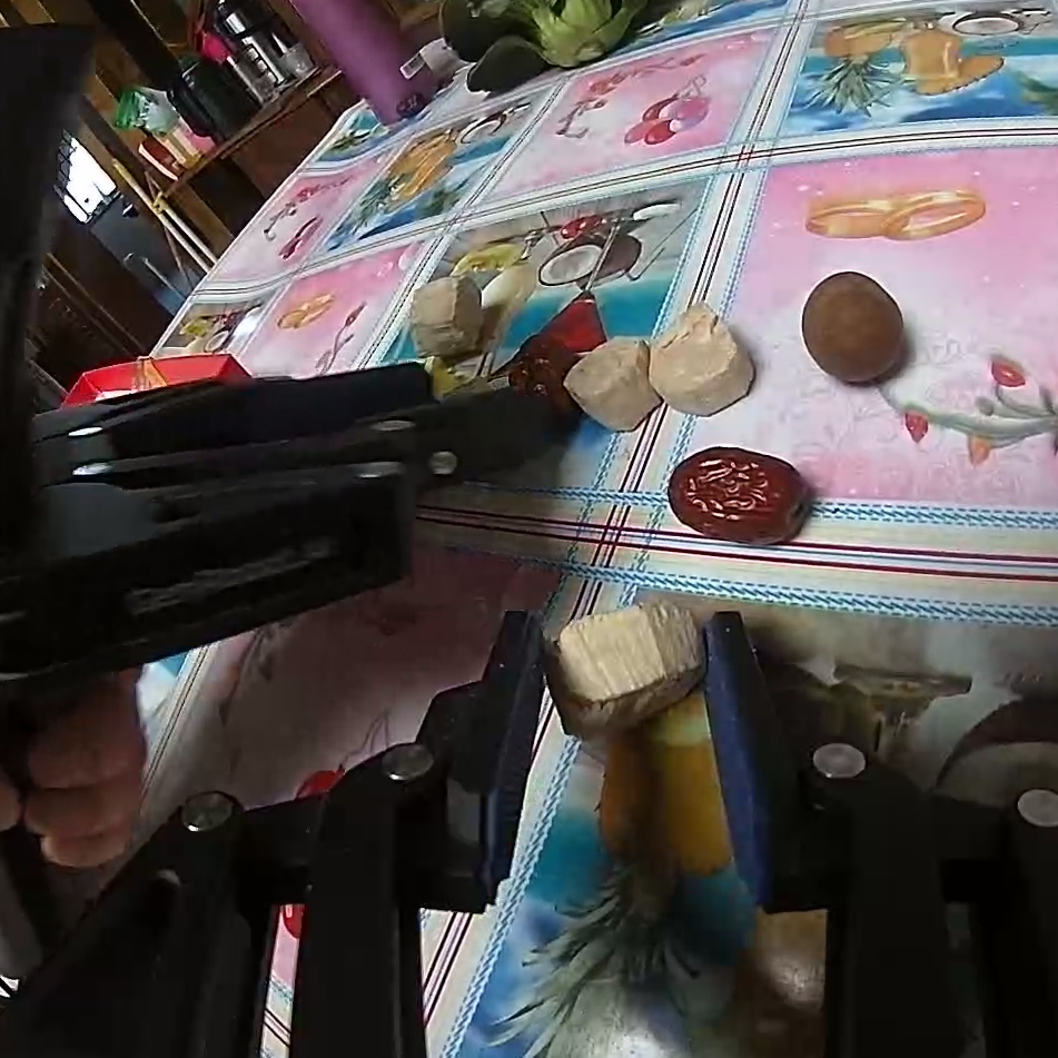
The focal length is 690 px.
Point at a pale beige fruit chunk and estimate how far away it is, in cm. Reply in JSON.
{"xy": [700, 367], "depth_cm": 15.8}
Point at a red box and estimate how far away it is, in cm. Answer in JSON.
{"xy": [114, 377], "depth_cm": 36.9}
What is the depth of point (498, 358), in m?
0.218
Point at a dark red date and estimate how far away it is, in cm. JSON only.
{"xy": [743, 497], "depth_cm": 13.0}
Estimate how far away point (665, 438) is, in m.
0.166
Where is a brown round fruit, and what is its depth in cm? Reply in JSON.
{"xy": [854, 337], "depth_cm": 13.7}
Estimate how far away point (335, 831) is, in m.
0.062
